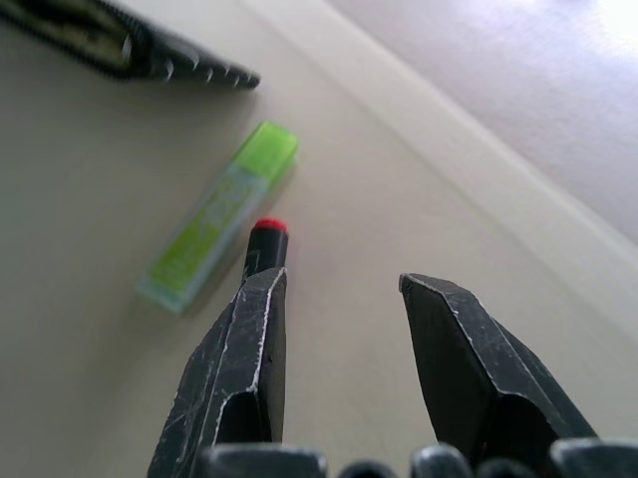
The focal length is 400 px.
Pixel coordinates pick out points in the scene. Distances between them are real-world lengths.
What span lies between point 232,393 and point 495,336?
4.4 cm

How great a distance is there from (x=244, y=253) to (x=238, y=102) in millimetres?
92

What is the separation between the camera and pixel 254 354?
0.206 feet

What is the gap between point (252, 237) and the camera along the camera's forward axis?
0.587ft

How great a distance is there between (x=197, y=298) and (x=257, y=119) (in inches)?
4.13

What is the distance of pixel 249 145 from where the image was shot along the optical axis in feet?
0.664

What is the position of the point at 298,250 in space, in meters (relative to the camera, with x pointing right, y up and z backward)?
(-0.007, -0.005, -0.183)

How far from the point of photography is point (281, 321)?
77 millimetres

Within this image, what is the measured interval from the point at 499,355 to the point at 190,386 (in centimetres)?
4.9

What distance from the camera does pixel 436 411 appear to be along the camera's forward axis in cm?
7.7

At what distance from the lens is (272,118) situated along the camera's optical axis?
0.717 feet

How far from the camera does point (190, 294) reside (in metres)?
0.168

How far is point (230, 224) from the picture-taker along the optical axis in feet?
0.600

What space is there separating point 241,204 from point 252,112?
0.063 meters

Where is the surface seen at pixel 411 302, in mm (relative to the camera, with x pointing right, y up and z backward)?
(23, -15, -93)

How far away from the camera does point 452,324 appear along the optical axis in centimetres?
7.0

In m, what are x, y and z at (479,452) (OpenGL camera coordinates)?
(0.026, -0.034, -0.062)
